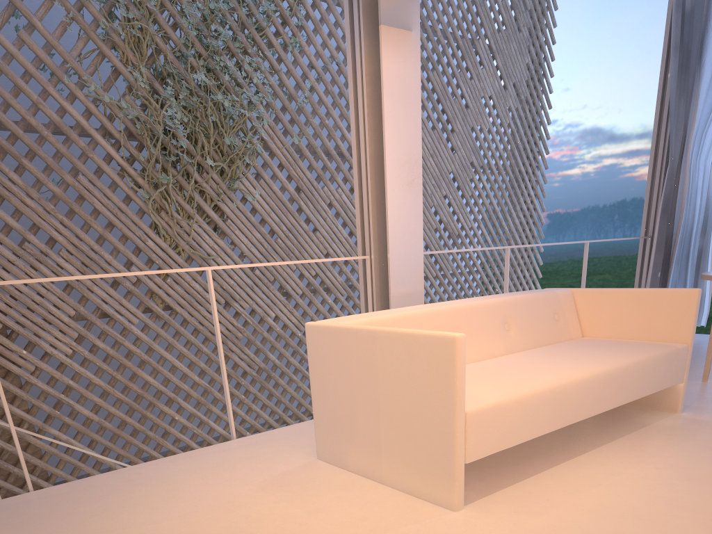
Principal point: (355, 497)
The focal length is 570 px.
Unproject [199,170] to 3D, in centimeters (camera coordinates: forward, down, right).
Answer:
(290, -165, -79)

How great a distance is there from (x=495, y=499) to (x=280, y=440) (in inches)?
28.9

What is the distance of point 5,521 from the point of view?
126cm

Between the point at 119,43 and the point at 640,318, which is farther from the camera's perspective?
the point at 119,43

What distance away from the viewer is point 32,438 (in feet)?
8.64

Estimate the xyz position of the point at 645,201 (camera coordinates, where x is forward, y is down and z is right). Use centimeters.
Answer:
(287, -148, 145)

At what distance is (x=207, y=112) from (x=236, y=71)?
31 centimetres

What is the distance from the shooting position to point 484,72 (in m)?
4.18

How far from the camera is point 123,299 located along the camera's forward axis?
2.77 m

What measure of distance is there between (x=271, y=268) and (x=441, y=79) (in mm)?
1955

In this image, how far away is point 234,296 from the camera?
3190mm

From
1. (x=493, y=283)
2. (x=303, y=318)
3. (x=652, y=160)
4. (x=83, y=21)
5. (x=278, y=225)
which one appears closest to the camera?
(x=83, y=21)

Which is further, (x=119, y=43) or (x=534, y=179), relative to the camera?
(x=534, y=179)

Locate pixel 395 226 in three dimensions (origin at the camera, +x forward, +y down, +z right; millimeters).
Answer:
(1780, -842, 122)

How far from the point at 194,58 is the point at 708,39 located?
237cm

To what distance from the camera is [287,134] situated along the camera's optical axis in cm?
325

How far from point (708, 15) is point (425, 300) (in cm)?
217

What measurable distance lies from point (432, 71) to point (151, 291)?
101 inches

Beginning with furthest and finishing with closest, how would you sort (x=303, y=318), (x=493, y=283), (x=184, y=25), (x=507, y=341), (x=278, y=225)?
1. (x=493, y=283)
2. (x=303, y=318)
3. (x=278, y=225)
4. (x=184, y=25)
5. (x=507, y=341)

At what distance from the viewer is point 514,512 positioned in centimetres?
114

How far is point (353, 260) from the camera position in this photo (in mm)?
3736

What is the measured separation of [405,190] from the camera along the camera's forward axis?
177 centimetres
